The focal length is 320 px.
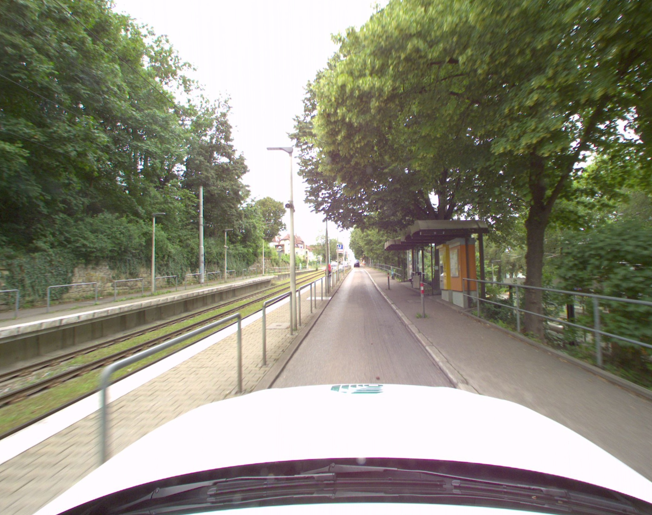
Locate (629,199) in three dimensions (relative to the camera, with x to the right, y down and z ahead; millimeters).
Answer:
(6947, -1310, 6793)

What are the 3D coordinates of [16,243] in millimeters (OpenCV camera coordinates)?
(-12864, -556, 14672)

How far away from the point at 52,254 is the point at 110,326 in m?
4.33

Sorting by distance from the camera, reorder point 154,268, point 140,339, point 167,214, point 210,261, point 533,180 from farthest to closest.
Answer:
point 210,261 > point 167,214 > point 154,268 > point 140,339 > point 533,180

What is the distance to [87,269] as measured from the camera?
16.2m

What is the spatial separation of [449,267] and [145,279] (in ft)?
58.7

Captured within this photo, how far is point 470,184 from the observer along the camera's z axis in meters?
7.12

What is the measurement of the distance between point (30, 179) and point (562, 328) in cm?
1700

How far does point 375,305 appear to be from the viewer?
1145 cm

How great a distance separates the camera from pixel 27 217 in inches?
614

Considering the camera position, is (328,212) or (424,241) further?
(328,212)

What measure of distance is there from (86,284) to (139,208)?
21.5 feet

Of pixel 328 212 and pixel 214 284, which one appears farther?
pixel 214 284

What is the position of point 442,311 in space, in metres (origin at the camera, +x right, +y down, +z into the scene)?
(3.39, 1.53, 8.97)

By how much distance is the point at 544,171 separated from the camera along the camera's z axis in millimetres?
6276

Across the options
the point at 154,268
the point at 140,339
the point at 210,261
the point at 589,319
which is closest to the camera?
the point at 589,319

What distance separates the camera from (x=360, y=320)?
834 centimetres

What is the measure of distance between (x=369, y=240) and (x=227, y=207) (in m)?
16.4

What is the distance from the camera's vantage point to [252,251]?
122 ft

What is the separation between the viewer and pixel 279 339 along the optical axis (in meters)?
6.42

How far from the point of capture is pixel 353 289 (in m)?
18.3

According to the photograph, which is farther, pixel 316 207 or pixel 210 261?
pixel 210 261

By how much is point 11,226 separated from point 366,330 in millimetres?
15578
